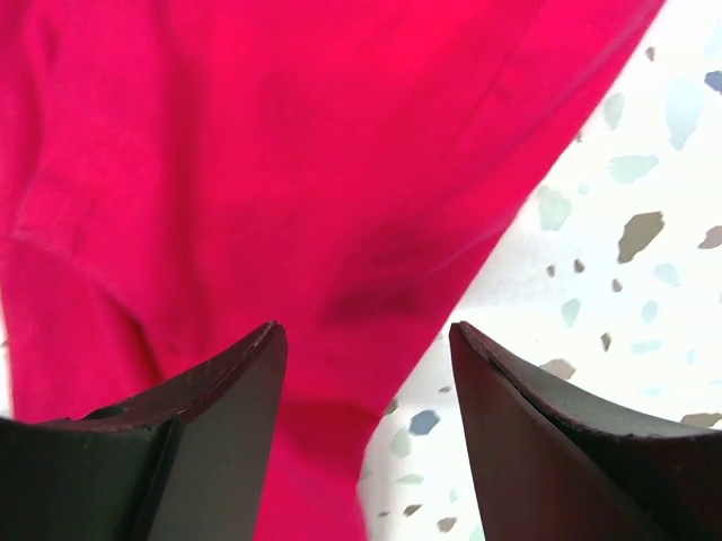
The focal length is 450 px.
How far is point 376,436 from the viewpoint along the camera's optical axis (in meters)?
0.219

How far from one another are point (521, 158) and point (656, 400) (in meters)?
0.135

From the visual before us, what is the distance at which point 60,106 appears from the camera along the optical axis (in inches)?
6.76

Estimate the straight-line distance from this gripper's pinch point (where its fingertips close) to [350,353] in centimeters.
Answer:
4.8

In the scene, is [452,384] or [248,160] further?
[452,384]

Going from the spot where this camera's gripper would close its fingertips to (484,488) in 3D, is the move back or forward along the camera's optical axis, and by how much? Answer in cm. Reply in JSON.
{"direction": "back", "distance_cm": 4.3}

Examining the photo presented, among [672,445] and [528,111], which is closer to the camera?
[672,445]

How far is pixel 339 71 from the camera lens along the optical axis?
0.547 feet

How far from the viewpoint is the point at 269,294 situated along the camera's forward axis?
0.629ft

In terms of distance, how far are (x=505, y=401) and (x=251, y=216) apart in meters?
0.132

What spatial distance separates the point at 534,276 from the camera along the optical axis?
0.636 ft

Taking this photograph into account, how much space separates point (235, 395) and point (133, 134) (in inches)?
5.15

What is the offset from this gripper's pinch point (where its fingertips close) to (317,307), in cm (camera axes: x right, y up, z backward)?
(-2.1, 0.5, -4.1)

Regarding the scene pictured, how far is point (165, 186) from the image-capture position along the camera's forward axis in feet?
0.587

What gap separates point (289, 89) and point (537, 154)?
99mm

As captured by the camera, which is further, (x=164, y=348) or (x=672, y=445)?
(x=164, y=348)

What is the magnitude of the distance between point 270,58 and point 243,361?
0.396 ft

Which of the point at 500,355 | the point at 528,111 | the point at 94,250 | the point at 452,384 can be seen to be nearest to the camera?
the point at 500,355

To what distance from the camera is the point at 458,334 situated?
0.136 meters

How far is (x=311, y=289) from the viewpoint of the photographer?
18.9cm

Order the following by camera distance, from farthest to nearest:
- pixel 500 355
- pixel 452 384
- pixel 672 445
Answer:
pixel 452 384
pixel 500 355
pixel 672 445

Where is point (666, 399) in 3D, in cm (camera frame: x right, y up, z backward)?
(14.1, -5.8, -20.8)

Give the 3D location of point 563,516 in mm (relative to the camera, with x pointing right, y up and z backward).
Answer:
(29, -36, -67)

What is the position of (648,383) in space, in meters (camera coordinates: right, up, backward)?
(0.131, -0.050, -0.206)

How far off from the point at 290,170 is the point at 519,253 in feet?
0.336

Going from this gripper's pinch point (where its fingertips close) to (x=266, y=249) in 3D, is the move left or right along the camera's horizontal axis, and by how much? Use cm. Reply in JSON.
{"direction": "left", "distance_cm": 4.2}

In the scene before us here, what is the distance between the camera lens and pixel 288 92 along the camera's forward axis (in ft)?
0.559
